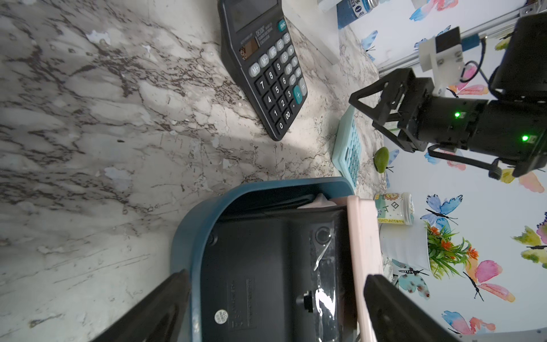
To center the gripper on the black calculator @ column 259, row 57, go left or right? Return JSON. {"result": "left"}
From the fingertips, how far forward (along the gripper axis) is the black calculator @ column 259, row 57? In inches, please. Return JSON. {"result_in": 7.0}
